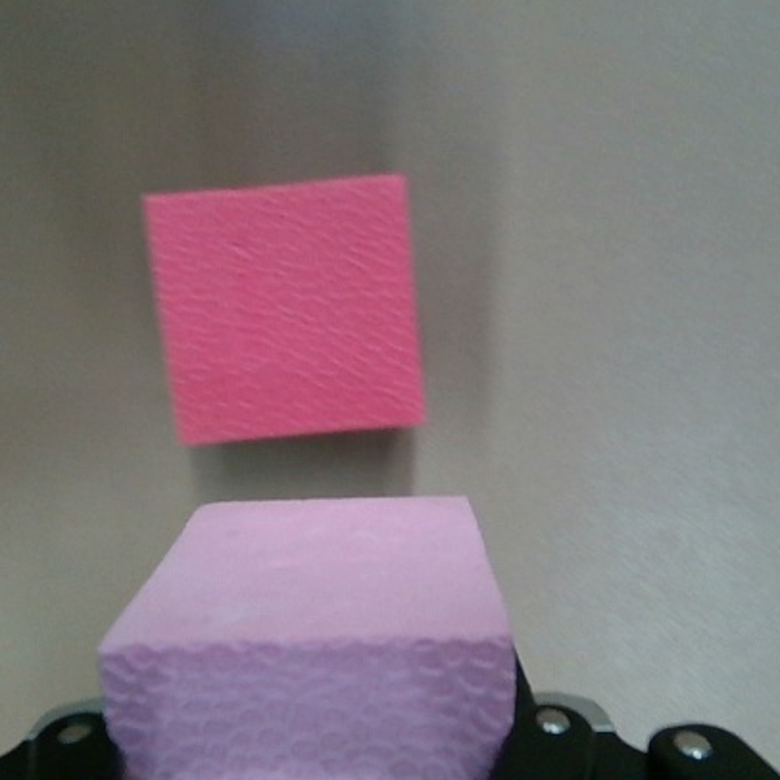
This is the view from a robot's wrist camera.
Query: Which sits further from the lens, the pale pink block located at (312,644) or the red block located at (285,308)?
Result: the red block
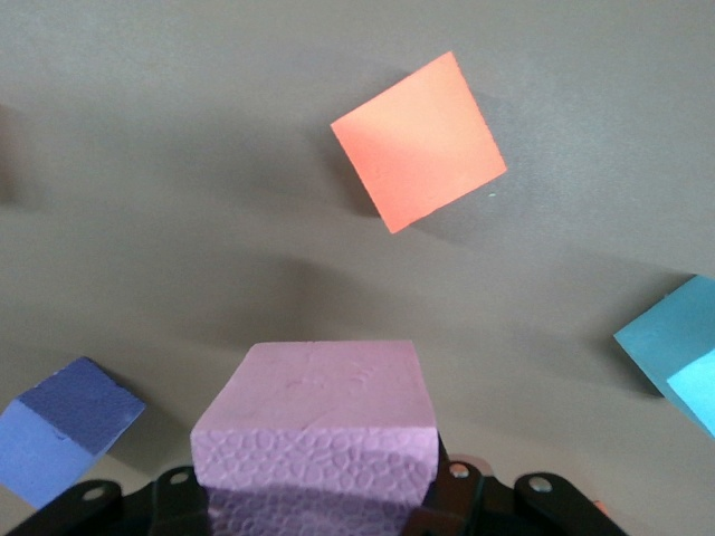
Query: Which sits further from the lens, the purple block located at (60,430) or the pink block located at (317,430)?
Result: the purple block
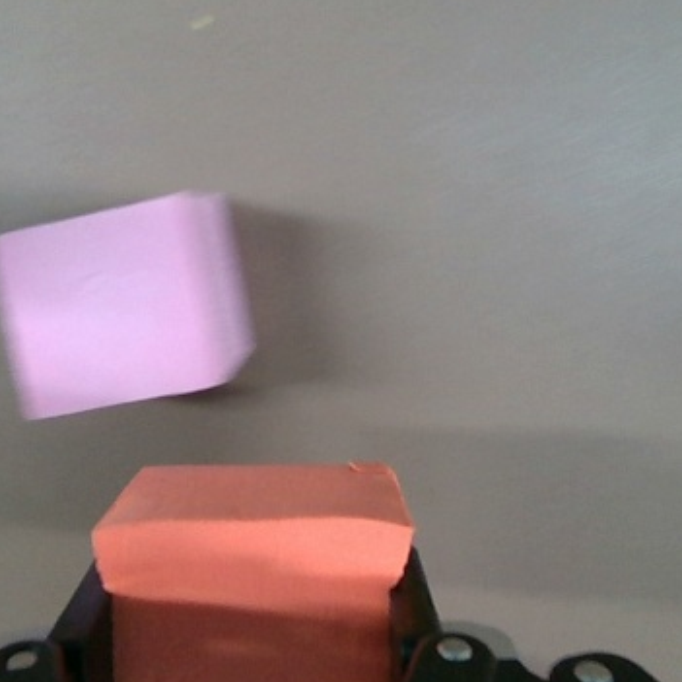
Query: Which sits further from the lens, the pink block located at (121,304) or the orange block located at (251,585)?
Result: the pink block
